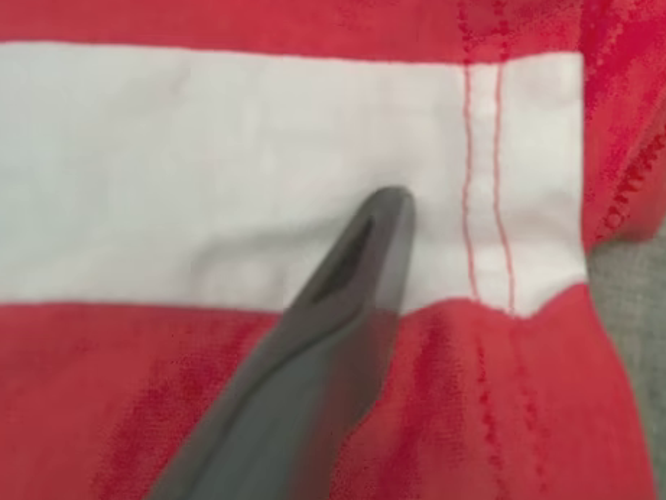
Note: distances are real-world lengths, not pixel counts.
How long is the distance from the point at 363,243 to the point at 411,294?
0.016m

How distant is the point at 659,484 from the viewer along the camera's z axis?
9.8cm

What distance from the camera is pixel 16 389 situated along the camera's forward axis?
0.124 metres

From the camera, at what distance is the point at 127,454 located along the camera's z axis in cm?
11.6

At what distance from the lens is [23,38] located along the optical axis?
13.8cm

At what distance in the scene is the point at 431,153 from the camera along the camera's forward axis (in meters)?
0.116

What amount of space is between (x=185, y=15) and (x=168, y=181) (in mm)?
29

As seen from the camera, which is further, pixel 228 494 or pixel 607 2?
pixel 607 2

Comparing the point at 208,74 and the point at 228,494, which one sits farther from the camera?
the point at 208,74

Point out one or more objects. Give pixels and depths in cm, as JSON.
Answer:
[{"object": "garment", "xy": [71, 166], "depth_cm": 13.1}]

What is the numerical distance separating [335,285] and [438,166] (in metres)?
0.032

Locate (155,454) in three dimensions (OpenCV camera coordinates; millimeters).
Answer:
(-23, 28, 115)

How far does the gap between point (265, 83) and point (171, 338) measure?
0.142 feet

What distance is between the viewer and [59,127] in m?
0.133

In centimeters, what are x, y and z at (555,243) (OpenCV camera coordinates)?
(3.3, -0.1, 10.7)

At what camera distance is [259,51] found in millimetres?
128

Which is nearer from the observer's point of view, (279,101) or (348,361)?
(348,361)

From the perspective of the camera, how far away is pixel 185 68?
13.1 cm
